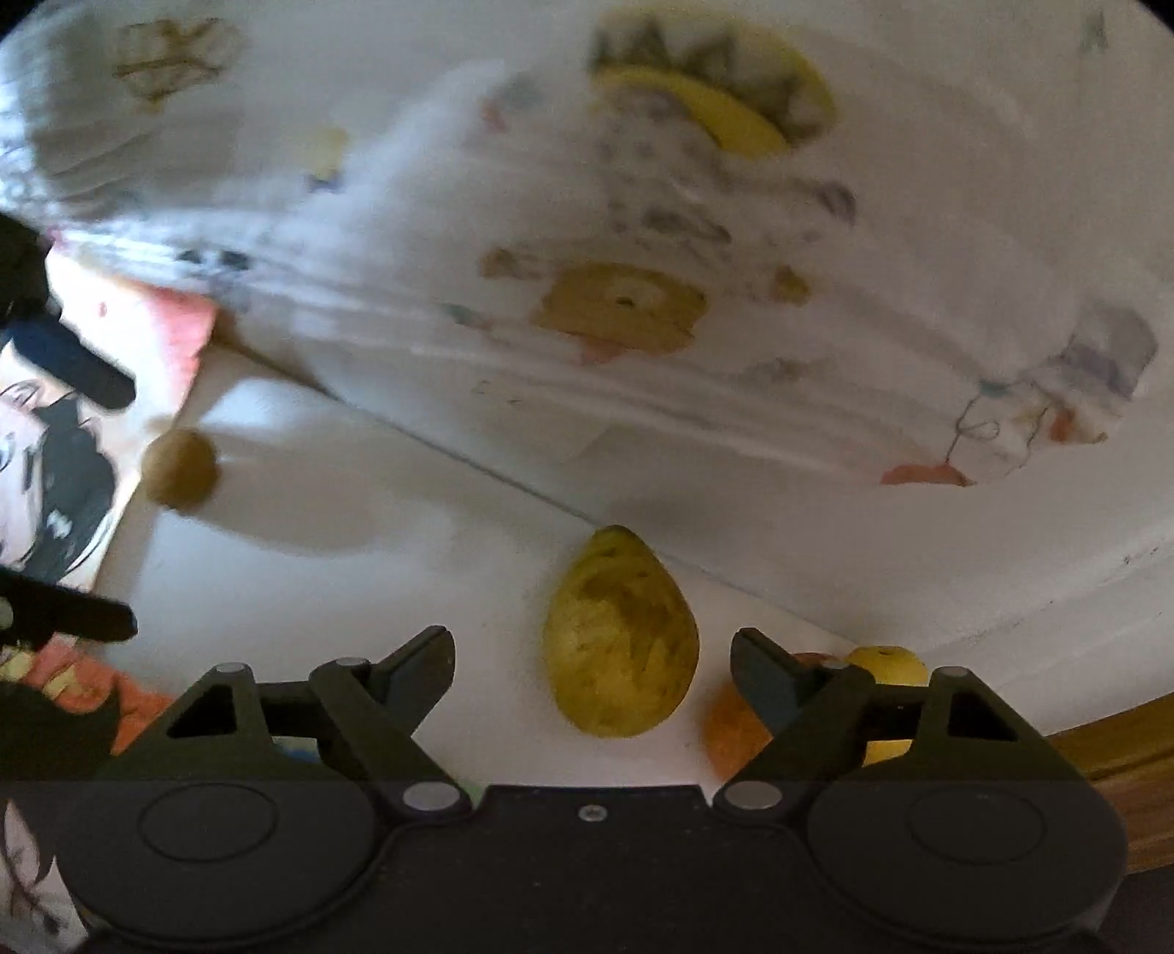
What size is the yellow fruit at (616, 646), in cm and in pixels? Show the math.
Real size ≈ 5.5 cm
Edge pixels: (566, 716), (668, 574)
Apparent size = √((668 - 566)² + (716 - 574)²) = 175 px
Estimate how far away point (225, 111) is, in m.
0.077
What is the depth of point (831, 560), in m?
0.200
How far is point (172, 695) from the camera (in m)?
0.121
